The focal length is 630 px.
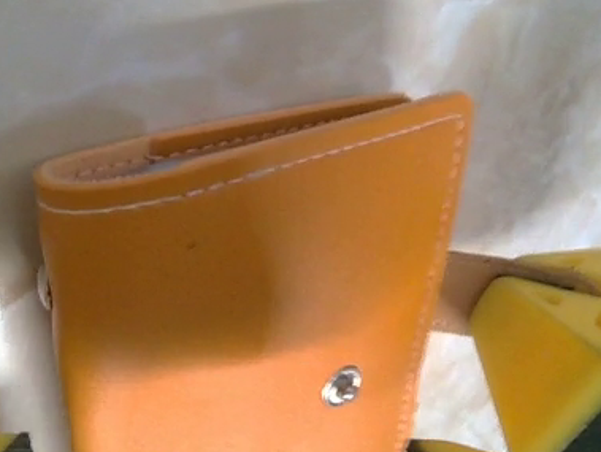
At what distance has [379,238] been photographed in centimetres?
10.9

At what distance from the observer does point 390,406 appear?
0.452 ft

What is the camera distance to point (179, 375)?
0.090m

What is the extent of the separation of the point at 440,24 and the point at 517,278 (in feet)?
0.194

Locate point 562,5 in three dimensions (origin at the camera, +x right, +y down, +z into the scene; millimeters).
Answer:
(66, -56, 169)

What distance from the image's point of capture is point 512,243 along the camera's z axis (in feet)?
0.686

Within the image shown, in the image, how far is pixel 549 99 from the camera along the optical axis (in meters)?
0.186

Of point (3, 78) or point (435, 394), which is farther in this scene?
point (435, 394)

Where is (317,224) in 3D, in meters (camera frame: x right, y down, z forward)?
(0.002, 0.000, 0.096)

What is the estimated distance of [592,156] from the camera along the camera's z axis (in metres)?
0.229

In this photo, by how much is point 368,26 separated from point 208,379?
6.9cm

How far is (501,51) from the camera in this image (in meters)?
0.156

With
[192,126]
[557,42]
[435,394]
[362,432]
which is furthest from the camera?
[435,394]

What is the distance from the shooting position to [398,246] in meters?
0.114

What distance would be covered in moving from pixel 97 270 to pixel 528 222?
6.64 inches

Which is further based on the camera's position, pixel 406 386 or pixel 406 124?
pixel 406 386

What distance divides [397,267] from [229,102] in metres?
0.043

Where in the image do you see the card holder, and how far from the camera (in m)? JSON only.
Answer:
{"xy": [256, 330], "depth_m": 0.096}
